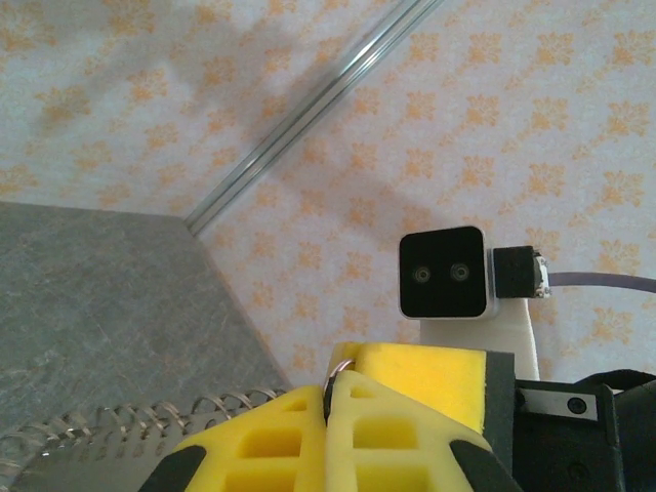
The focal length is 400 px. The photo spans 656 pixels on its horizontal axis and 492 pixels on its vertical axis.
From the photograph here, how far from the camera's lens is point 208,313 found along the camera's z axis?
660mm

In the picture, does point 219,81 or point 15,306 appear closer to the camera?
point 15,306

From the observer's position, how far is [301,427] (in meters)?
0.069

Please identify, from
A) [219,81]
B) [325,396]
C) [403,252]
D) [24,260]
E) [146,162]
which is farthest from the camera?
[146,162]

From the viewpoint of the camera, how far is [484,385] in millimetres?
102

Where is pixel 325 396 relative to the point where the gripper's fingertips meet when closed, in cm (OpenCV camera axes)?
(-0.1, -0.5, -1.3)

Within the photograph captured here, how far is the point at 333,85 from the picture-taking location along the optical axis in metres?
0.686

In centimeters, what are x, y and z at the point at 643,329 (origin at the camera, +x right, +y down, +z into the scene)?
(43.1, 11.1, 53.8)

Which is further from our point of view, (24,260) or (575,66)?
(575,66)

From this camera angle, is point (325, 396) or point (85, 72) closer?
point (325, 396)

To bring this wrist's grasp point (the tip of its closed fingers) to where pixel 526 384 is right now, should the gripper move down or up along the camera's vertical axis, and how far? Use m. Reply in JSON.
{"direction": "down", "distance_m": 0.020}

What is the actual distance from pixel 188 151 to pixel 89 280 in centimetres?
24.3

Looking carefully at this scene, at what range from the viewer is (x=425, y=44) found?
64.8cm

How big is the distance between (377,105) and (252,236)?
1.084 ft

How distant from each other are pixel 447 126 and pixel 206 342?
0.503 metres

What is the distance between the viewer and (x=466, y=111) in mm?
625

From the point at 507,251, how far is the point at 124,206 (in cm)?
62.6

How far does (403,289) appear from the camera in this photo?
7.56 inches

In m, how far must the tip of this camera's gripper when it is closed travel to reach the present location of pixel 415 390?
0.022

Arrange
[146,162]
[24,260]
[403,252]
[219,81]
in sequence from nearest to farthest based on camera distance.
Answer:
[403,252], [24,260], [219,81], [146,162]

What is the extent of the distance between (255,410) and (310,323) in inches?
26.10

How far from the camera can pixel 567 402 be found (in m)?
0.145

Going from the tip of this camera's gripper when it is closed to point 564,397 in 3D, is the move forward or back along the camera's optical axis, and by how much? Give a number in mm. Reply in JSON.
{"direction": "forward", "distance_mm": 53}

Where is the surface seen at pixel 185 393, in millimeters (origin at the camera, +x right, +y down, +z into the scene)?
(-179, 190, 521)

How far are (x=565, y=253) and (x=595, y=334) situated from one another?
4.68 inches

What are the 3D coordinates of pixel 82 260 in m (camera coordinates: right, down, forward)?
(-0.318, 0.018, 0.529)

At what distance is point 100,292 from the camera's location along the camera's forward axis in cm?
51.9
